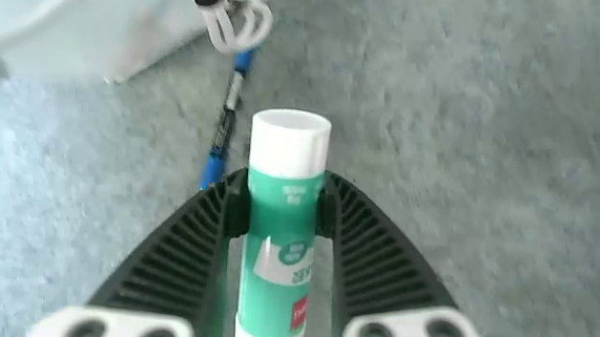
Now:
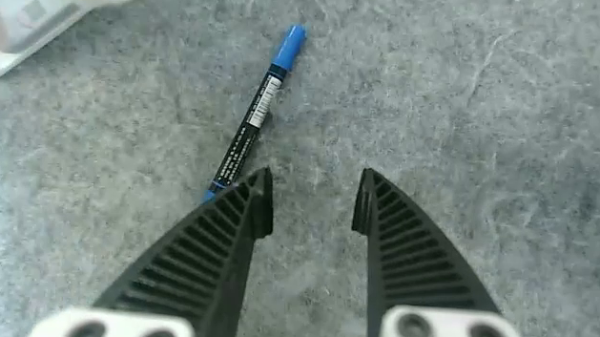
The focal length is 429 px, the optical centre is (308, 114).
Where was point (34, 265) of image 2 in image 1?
[104, 240]
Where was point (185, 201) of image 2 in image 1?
[198, 172]
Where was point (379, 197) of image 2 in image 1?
on the gripper
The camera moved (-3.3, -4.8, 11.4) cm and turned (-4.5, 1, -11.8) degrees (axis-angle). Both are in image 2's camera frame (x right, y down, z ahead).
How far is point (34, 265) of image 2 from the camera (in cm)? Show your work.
In image 1: (104, 240)
Lens distortion: small
Corrected for the turn = (104, 240) rotated by (4.5, -1, 11.8) degrees = (80, 161)
Parallax in y = 161 - 265 = -104 px
Pixels from centre = 161 - 114 = 47 px
Depth = (focal length * move down - pixels from centre * move ahead) / parallax = (429 * (-4.8) - 47 * 11.4) / (-104) = (-2059.2 - 535.8) / (-104) = -2595 / (-104) = 25.0 cm
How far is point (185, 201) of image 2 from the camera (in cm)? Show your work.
In image 1: (198, 172)
Lens distortion: small
Corrected for the turn = (198, 172) rotated by (4.5, -1, 11.8) degrees = (185, 114)
Parallax in y = 114 - 201 = -87 px
Pixels from centre = 114 - 114 = 0 px
Depth = (focal length * move down - pixels from centre * move ahead) / parallax = (429 * (-4.8) - 0 * 11.4) / (-87) = (-2059.2 - 0) / (-87) = -2059.2 / (-87) = 23.7 cm
